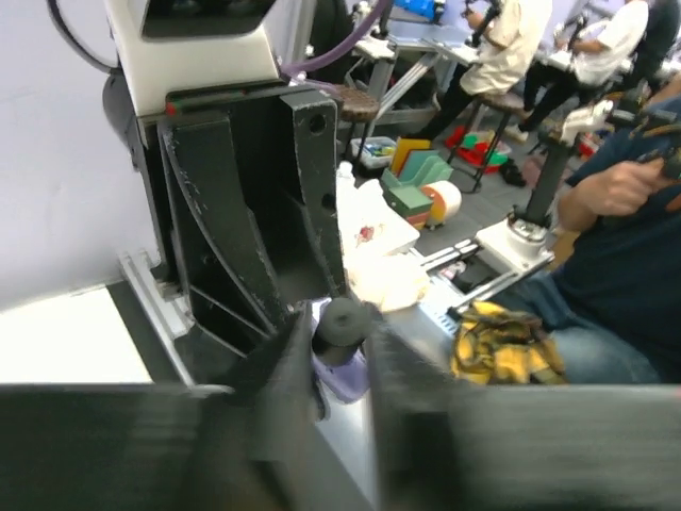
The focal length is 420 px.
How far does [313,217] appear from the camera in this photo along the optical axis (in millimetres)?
175

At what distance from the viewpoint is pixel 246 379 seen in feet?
0.266

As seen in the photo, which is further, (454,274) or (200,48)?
(454,274)

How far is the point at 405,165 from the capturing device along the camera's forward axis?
2515 millimetres

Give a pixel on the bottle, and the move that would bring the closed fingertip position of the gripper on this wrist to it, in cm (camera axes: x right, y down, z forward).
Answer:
[342, 323], offset (0.1, 0.1, -2.5)

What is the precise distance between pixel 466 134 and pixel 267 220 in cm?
318.2

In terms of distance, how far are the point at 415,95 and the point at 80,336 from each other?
2751 mm

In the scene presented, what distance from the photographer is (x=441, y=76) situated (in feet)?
9.512

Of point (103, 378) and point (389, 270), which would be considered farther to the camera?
point (389, 270)

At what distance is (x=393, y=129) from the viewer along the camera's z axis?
9.336ft

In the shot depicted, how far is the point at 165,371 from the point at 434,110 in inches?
108.76

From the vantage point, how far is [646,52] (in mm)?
2739

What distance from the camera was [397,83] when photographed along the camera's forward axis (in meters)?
2.629

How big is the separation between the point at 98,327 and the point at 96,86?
34.5 centimetres

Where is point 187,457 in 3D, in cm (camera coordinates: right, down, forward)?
(-1.4, 1.7, 3.7)

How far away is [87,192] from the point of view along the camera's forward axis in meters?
0.628

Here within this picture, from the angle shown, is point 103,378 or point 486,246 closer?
point 103,378

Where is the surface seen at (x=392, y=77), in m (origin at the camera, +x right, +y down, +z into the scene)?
(0.318, -1.200, 2.700)
